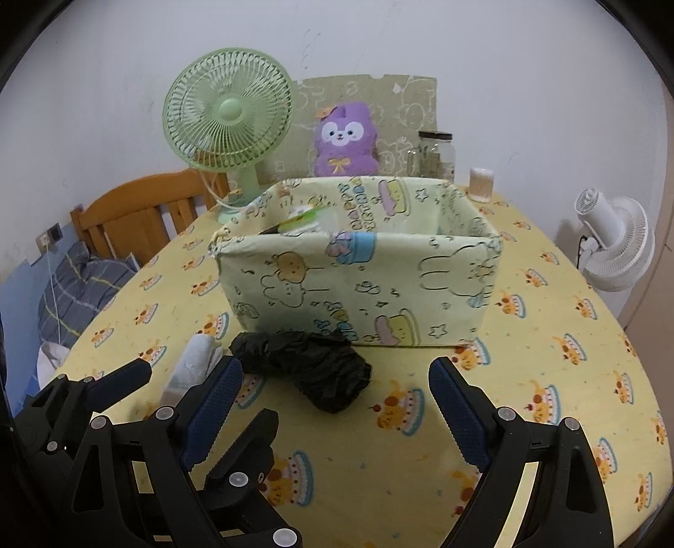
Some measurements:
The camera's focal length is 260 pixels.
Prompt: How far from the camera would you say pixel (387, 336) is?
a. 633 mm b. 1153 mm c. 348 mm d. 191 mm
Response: d. 191 mm

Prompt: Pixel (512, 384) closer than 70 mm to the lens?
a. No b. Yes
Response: a. No

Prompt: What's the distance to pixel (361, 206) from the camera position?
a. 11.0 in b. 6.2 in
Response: a. 11.0 in

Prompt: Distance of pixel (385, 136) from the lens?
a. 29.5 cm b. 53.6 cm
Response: b. 53.6 cm

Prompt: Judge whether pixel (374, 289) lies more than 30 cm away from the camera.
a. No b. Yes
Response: a. No

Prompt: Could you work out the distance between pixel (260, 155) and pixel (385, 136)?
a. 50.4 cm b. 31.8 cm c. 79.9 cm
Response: b. 31.8 cm

